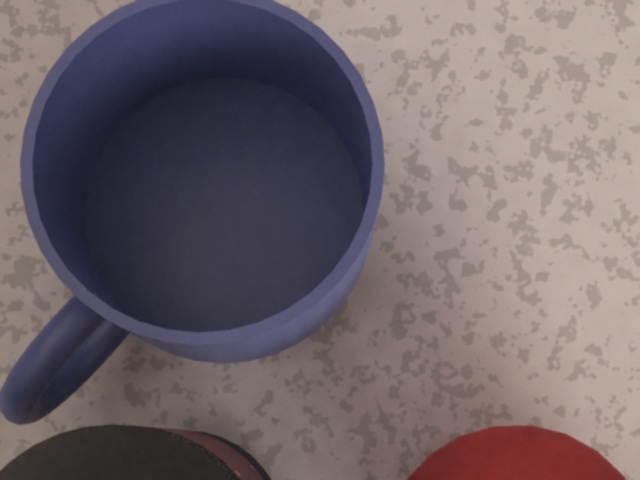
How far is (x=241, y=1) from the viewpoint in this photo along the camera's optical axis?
333mm

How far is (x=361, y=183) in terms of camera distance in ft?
1.292

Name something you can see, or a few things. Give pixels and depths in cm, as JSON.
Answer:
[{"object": "mug", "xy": [194, 189], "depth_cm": 40.1}]

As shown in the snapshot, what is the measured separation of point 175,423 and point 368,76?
0.119m

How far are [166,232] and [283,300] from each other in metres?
0.040

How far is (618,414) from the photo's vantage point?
1.296ft

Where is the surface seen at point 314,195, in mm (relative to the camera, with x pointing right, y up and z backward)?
(-2, 13, -401)

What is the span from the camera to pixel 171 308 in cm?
39.6

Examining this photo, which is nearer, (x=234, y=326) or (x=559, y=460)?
(x=559, y=460)

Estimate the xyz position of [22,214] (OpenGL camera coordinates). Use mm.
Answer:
(-89, 8, -404)

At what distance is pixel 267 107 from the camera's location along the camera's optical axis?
405 mm

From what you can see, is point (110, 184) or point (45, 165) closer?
point (45, 165)

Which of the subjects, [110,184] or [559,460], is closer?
[559,460]

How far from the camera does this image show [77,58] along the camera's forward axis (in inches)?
13.14

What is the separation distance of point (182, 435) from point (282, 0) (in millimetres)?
175

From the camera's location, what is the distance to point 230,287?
39.7cm

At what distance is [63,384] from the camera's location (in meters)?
0.368

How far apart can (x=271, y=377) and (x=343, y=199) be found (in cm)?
5.7
